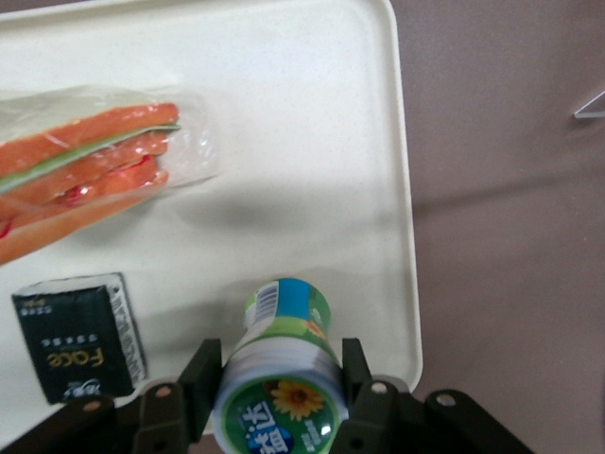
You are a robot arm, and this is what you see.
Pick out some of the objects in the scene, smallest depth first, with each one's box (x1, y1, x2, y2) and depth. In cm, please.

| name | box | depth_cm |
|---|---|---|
| clear plastic object | [0, 86, 217, 264] | 14.9 |
| white tray | [0, 0, 422, 445] | 20.8 |

